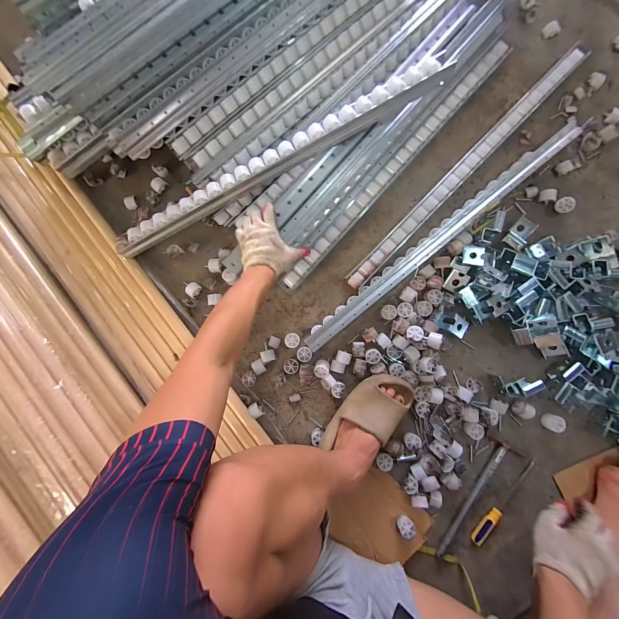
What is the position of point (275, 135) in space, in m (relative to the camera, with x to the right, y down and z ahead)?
(-0.080, -0.407, 0.610)

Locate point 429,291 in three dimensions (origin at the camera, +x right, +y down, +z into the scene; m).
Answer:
(0.284, -0.042, 0.615)

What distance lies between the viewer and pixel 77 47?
49.6cm

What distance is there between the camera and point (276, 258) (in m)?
0.515

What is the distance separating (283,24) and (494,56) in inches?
19.99

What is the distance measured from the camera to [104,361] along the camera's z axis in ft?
2.007

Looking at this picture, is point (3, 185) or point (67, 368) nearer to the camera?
point (67, 368)

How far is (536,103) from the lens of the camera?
0.619m

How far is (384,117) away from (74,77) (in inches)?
23.86

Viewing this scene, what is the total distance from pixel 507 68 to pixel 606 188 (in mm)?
395

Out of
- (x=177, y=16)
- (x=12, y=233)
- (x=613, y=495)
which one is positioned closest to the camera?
(x=177, y=16)

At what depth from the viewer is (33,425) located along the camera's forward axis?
0.514m

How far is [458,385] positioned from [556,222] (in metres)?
0.470

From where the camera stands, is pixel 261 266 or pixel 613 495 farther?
pixel 613 495

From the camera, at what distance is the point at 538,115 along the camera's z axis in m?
0.670

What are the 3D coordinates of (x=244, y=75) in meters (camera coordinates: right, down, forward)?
(-0.143, -0.515, 0.573)

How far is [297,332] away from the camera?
640 millimetres

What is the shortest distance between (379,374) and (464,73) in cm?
74.9

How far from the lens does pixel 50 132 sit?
1.722 ft

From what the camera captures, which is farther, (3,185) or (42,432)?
(3,185)

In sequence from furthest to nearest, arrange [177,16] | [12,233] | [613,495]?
1. [12,233]
2. [613,495]
3. [177,16]

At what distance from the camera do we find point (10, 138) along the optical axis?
0.656m

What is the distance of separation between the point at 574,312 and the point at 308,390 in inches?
24.72
